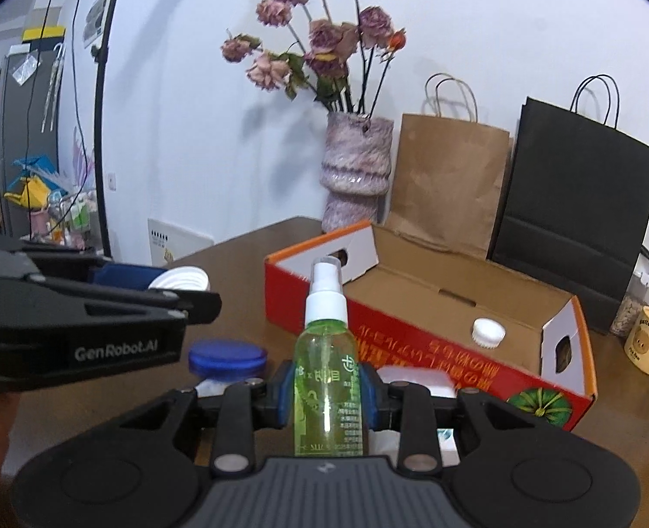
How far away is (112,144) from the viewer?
1195mm

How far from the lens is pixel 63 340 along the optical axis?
0.063 m

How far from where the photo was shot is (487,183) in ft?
1.596

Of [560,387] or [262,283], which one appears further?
[262,283]

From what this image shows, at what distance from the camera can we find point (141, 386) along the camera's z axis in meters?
0.233

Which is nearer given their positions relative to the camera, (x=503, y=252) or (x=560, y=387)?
(x=560, y=387)

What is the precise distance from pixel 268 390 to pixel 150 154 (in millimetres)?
1239

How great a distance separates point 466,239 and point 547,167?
0.192 m

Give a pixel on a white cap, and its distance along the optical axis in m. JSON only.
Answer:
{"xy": [488, 333], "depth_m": 0.333}

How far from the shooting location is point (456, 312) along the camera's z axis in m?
0.402

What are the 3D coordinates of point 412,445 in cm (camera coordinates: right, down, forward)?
(1.9, 3.9, 6.0)

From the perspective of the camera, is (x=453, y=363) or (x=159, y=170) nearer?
(x=453, y=363)

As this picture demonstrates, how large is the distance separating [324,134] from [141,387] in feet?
2.058

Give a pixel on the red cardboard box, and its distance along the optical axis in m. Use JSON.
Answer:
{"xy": [413, 339], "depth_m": 0.242}

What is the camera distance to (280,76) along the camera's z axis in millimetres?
487

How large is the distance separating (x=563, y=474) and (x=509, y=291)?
1.332ft

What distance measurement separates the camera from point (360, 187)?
1.824 ft

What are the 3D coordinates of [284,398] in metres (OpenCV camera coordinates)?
(-0.013, 0.044, 0.098)

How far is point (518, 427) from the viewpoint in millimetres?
65

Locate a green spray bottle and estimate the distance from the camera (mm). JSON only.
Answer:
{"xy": [329, 370], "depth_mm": 125}
